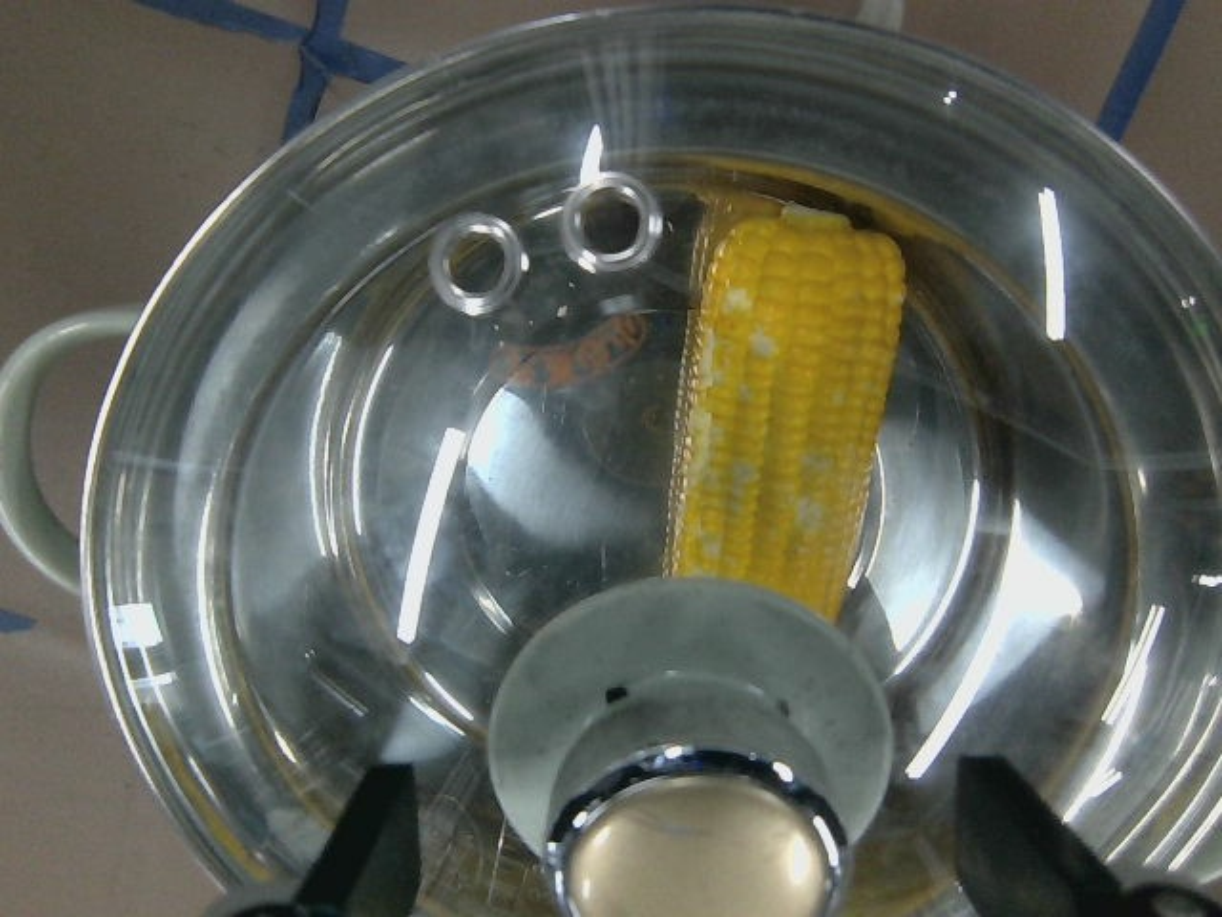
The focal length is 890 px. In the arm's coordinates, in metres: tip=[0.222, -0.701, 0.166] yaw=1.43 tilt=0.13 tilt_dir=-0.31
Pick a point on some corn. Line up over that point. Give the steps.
Corn: at (795, 333)
Spot straight below the gripper: (680, 778)
Gap right in the image: about 0.030 m
Gap up in the image: about 0.072 m
Image right, in the arm's axes = (cos(yaw), sin(yaw)) = (cos(1.43), sin(1.43)) = (0.140, 0.990)
Image up, in the arm's axes = (-sin(yaw), cos(yaw)) = (-0.990, 0.140)
Move = gap right * image right + gap up * image up = 0.030 * (0.140, 0.990) + 0.072 * (-0.990, 0.140) = (-0.067, 0.040) m
Target = tip + move = (0.222, -0.701) + (-0.067, 0.040) = (0.155, -0.661) m
Length of the move = sqrt((-0.067)^2 + 0.040^2) = 0.078 m
Lined up to begin with (within 0.02 m)? 0.078 >= 0.02, so no
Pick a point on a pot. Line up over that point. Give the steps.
Pot: at (340, 514)
Spot straight below the gripper: (680, 778)
Gap right in the image: about -0.092 m
Gap up in the image: about 0.020 m
Image right, in the arm's axes = (cos(yaw), sin(yaw)) = (cos(1.43), sin(1.43)) = (0.140, 0.990)
Image up, in the arm's axes = (-sin(yaw), cos(yaw)) = (-0.990, 0.140)
Move = gap right * image right + gap up * image up = -0.092 * (0.140, 0.990) + 0.020 * (-0.990, 0.140) = (-0.033, -0.088) m
Target = tip + move = (0.222, -0.701) + (-0.033, -0.088) = (0.189, -0.789) m
Length of the move = sqrt((-0.033)^2 + (-0.088)^2) = 0.094 m
Lined up to begin with (within 0.02 m)? 0.094 >= 0.02, so no
